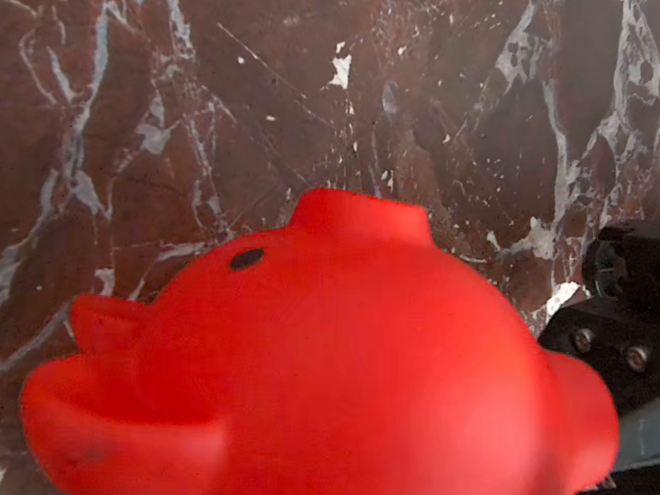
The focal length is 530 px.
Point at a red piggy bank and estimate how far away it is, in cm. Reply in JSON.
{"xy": [318, 433], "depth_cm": 8.1}
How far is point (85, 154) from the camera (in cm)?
14.2
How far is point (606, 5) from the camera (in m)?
0.282
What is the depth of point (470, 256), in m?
0.228
